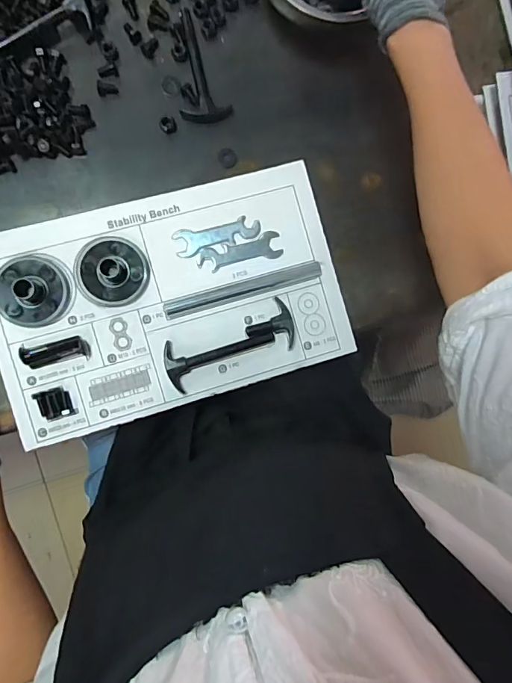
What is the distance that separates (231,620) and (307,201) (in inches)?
16.16

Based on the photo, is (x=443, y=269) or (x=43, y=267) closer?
(x=443, y=269)

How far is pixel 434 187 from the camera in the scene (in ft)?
1.253

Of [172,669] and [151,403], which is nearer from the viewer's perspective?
[172,669]

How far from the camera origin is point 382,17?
385mm

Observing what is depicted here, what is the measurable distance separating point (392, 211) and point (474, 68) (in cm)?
21.1

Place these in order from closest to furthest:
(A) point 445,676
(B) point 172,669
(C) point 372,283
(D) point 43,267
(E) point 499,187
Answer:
1. (A) point 445,676
2. (B) point 172,669
3. (E) point 499,187
4. (D) point 43,267
5. (C) point 372,283

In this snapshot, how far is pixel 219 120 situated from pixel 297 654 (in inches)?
19.21

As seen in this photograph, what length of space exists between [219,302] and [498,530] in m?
0.338

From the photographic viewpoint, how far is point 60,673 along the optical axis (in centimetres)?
25.9

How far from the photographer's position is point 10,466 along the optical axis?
1.088 m

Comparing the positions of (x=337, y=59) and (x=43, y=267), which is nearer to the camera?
(x=43, y=267)

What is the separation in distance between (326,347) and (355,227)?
0.142m

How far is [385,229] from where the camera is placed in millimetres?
517

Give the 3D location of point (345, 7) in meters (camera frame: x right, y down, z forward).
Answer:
(0.099, -0.372, 0.491)

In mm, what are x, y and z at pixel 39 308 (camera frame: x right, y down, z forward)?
(-224, -34, 457)

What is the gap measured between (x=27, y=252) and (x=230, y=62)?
0.305 metres

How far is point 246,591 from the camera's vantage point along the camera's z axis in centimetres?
24.4

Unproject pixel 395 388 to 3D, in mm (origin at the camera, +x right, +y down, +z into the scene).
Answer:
(360, 122, 1137)

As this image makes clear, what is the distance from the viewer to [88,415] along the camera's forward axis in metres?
0.464

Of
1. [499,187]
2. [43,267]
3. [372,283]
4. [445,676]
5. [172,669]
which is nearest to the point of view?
[445,676]

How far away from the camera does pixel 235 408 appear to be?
0.530 meters

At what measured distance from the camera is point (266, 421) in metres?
0.502
